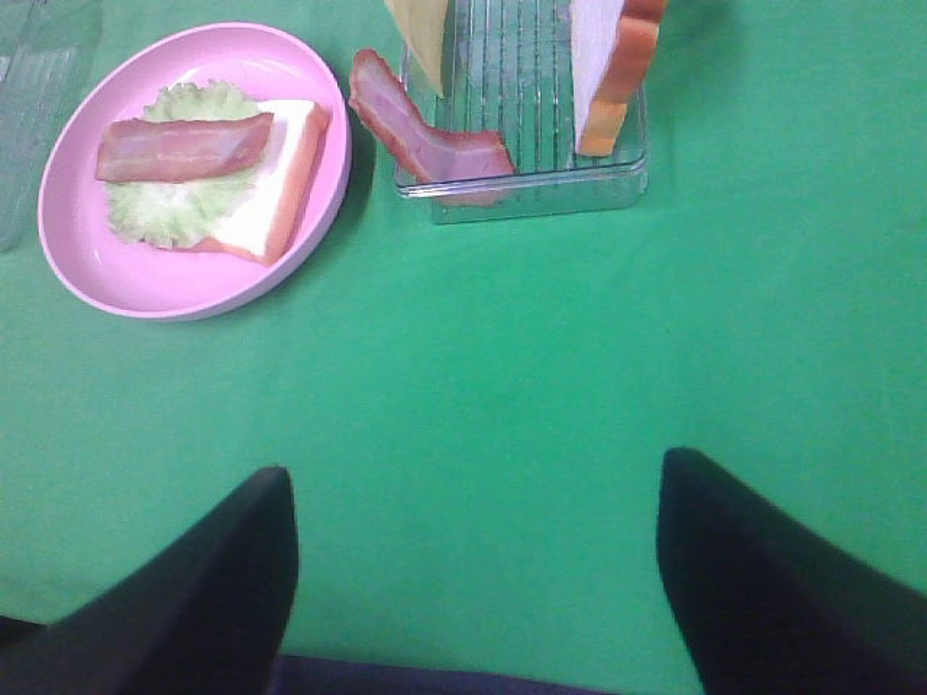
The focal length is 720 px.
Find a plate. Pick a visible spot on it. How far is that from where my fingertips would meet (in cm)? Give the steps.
Where the fingertips would meet: pixel (494, 566), depth ≈ 11.6 cm
Plate: pixel (139, 281), depth ≈ 45.0 cm
Ahead = object depth - fingertip depth = 45.0 - 11.6 = 33.4 cm
Right of the fingertips ≈ -20.5 cm
Down from the fingertips ≈ -6.4 cm
Straight-line distance = √(ahead² + right² + down²) = √(33.4² + (-20.5)² + (-6.4)²) = 39.7 cm
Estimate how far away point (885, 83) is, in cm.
38.9
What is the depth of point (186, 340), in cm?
43.6
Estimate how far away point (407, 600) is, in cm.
35.4
